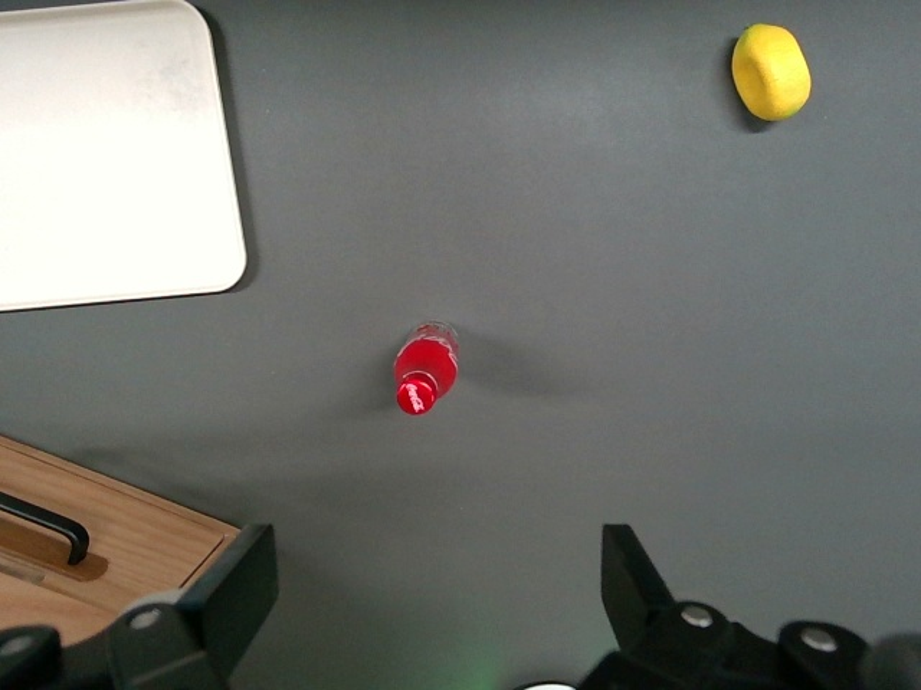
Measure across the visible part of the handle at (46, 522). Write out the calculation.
Physical span: about 8.6 cm
Edges: (13, 496), (86, 553)
Apparent span = sqrt((86 - 13)^2 + (553 - 496)^2) = 93 px
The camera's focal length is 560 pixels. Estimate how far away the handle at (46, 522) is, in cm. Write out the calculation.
Depth = focal length * physical span / apparent span = 560 * 8.6 / 93 = 51.8 cm
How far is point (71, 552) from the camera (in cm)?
48.1
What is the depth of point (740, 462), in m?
0.593
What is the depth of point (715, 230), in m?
0.545
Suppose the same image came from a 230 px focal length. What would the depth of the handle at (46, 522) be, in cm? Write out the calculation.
Depth = focal length * physical span / apparent span = 230 * 8.6 / 93 = 21.3 cm
